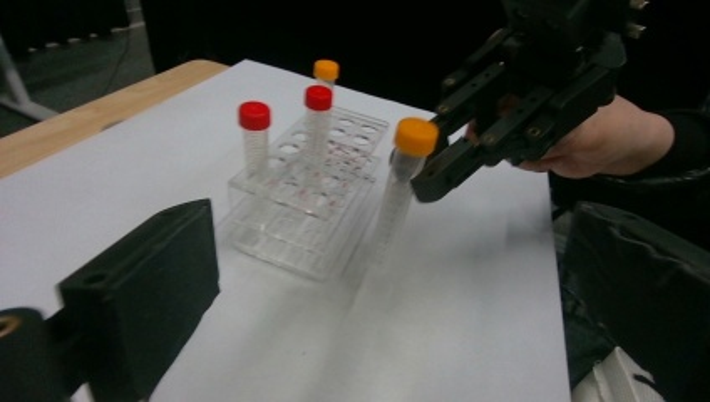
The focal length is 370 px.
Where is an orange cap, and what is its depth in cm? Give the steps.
Location: (417, 131)
Edge pixels: (396, 131), (434, 142)
Size in the image = sqrt((434 - 396)^2 + (142 - 131)^2) = 40 px
Real size ≈ 2.0 cm
Distance = focal length * real size / size in the image = 370 * 2.0 / 40 = 18.5 cm
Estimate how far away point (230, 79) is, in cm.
55.1
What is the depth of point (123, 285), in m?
0.057
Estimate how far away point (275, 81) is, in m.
0.568
